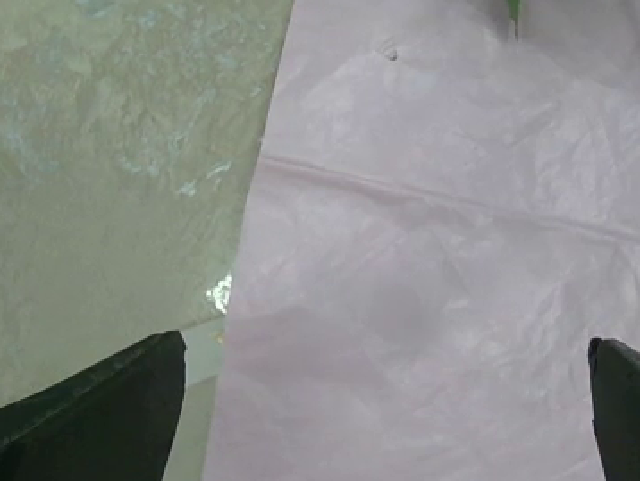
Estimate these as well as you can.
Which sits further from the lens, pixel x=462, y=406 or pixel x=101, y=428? pixel x=462, y=406
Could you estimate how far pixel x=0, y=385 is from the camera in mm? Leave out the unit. 351
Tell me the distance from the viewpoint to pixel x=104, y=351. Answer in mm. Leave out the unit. 340
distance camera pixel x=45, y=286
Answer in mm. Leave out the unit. 343
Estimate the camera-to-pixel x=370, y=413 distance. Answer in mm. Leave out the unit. 317
